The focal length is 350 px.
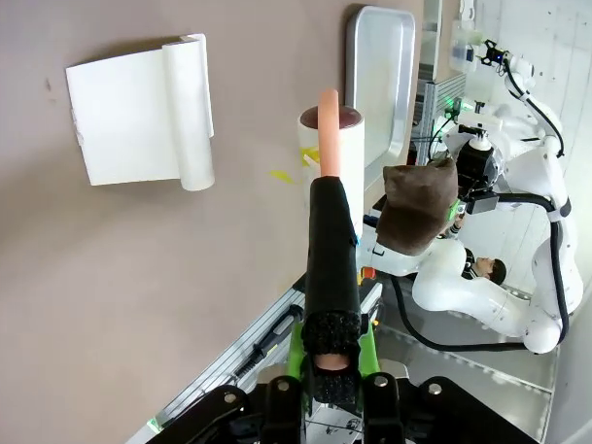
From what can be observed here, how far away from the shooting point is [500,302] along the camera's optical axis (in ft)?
2.50

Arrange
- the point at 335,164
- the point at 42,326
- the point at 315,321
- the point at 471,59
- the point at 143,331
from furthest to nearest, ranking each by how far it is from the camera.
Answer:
the point at 471,59 > the point at 143,331 > the point at 42,326 > the point at 335,164 > the point at 315,321

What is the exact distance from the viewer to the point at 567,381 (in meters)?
2.41

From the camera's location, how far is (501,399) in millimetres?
2572

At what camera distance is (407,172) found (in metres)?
0.46

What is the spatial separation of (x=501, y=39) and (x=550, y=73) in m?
0.56

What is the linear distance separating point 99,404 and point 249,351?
558 mm

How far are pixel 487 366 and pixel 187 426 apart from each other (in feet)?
11.94

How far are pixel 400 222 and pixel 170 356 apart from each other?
1.224 ft

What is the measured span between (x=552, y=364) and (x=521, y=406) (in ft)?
2.16

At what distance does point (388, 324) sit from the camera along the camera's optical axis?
11.093ft

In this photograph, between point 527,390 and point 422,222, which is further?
point 527,390

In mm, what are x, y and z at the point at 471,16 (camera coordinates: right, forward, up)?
(1195, 1921, 1424)

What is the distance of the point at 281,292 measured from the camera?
614 mm

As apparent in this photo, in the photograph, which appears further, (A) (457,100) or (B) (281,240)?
(A) (457,100)

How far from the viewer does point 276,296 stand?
602 mm

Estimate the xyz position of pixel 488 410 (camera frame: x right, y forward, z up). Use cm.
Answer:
(5.4, 7.8, -5.3)

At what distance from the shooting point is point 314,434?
108.9cm

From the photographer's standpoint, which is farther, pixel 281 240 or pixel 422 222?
pixel 281 240

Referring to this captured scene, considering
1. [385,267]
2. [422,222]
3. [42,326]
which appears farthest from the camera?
[385,267]

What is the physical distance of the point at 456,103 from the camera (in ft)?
7.16

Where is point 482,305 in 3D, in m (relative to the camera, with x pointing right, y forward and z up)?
(0.468, 0.785, -0.208)

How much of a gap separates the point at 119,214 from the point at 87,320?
4.40 inches
